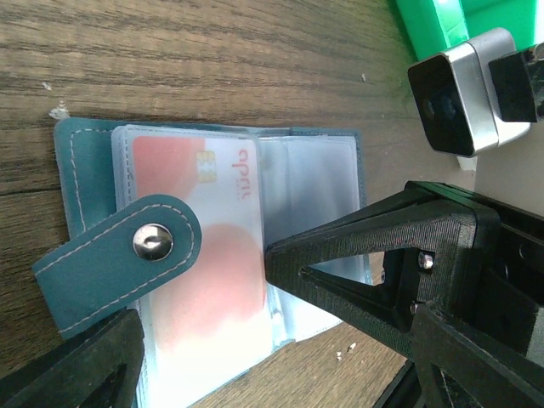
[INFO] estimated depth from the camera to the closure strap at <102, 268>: 8.0 centimeters.
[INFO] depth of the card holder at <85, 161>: 9.7 centimeters.
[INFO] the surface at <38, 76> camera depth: 9.4 centimeters.
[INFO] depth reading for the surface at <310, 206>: 16.9 centimeters.
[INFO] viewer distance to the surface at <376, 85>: 24.4 centimeters.
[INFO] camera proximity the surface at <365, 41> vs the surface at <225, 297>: The surface at <225, 297>.
